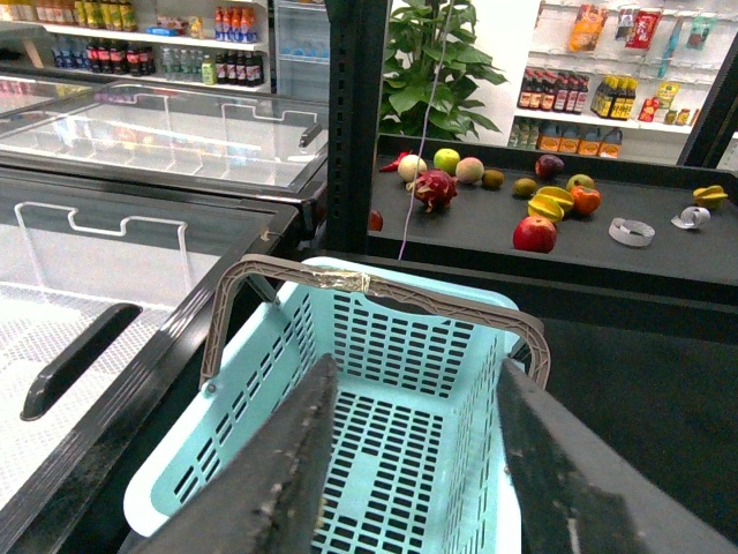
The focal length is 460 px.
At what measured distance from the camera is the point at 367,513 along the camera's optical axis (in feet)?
1.716

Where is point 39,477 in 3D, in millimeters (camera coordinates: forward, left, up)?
(371, 268, -158)

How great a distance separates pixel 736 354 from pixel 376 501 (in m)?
0.718

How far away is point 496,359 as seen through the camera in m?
0.576

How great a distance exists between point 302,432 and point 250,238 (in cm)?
69.2

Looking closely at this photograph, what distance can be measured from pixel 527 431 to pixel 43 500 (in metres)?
0.417

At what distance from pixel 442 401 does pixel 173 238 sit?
1.832ft

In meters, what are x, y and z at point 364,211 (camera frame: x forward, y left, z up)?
(0.883, 0.007, 0.136)

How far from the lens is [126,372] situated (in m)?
0.479

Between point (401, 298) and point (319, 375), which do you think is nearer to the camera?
point (319, 375)

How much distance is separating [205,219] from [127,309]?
32.3 cm

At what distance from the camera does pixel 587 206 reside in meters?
1.277

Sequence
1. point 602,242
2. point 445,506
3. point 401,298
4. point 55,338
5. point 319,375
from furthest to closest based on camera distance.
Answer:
point 602,242 > point 55,338 > point 445,506 > point 401,298 > point 319,375

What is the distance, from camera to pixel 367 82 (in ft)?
2.426

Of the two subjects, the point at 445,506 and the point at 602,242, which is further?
the point at 602,242

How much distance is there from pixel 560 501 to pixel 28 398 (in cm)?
50.1

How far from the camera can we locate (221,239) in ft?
2.737

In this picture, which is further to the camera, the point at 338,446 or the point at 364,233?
the point at 364,233

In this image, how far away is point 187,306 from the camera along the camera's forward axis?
57.9 centimetres

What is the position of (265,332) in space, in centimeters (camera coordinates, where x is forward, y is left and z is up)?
(50.6, 11.3, -5.5)

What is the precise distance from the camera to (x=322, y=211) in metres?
0.916

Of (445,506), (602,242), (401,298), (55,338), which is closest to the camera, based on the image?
(401,298)

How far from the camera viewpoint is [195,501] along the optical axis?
6.6cm
